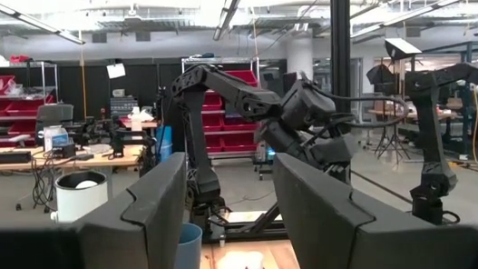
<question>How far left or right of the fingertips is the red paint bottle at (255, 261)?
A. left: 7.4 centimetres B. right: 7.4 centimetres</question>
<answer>B</answer>
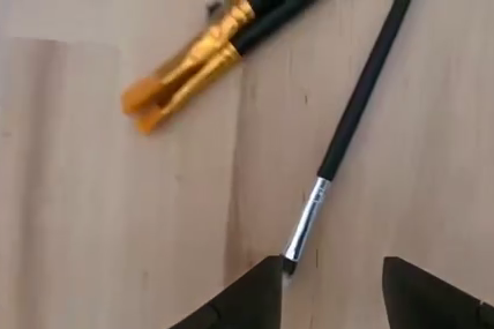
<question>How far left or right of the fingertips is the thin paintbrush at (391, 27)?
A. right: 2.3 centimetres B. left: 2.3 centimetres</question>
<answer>A</answer>
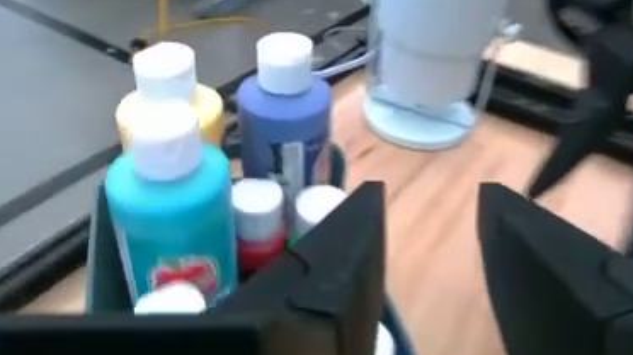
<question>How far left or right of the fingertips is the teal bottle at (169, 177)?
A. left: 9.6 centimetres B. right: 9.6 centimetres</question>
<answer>A</answer>
